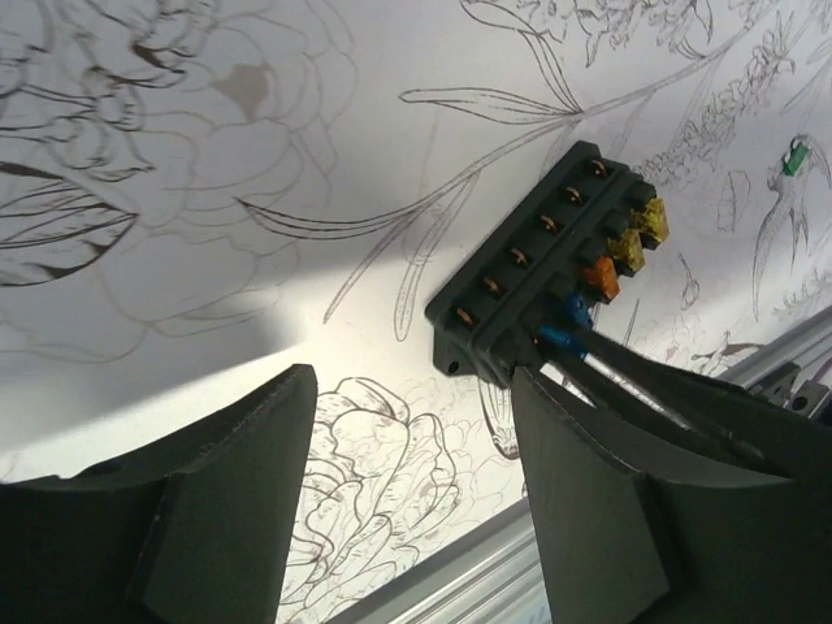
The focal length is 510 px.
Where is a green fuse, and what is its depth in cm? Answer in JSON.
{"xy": [793, 161], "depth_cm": 32.0}
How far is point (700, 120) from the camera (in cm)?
24.4
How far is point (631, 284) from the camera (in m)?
0.269
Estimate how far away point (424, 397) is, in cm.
21.0
